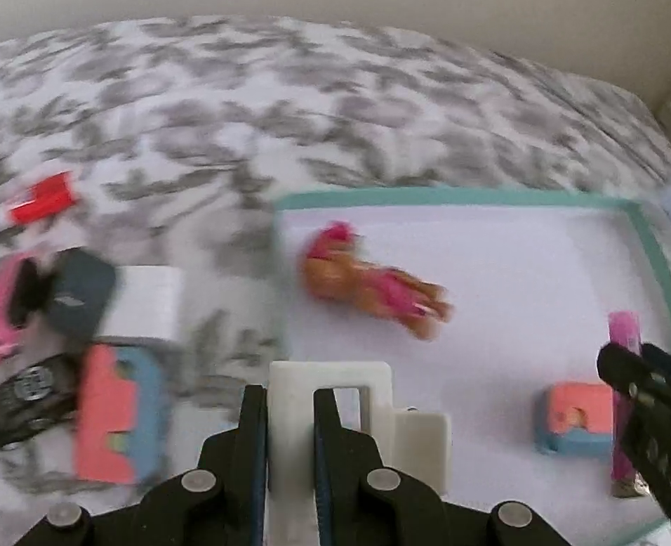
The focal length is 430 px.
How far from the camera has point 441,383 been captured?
0.732 ft

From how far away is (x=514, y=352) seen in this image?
23.8 cm

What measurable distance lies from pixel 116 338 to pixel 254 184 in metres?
0.14

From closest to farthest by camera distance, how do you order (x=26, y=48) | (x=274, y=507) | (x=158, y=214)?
1. (x=274, y=507)
2. (x=158, y=214)
3. (x=26, y=48)

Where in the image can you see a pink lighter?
(622,401)

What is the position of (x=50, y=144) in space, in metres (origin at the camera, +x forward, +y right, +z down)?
(0.280, -0.225, -0.107)

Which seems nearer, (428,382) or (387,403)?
(387,403)

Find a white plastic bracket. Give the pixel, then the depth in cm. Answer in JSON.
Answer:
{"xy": [291, 461], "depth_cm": 9.8}

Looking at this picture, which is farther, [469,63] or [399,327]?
[469,63]

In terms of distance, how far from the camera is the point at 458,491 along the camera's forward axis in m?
0.20

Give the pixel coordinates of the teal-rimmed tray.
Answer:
[664, 270]

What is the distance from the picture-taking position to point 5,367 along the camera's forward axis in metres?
0.19

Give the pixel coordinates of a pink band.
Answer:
[1, 318]

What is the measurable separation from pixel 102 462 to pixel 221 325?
9.7 centimetres

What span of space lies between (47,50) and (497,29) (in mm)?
524

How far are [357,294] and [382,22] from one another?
15.40 inches

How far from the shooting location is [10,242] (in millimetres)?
233

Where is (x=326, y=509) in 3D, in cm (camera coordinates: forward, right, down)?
(7.3, -0.1, 4.4)

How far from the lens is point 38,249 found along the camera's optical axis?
234 mm

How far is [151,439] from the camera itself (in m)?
0.18

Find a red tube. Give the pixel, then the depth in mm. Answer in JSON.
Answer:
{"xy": [42, 199], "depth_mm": 236}

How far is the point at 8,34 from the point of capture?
0.38 metres

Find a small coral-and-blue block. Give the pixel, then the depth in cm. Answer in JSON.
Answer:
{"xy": [570, 416], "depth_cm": 20.0}
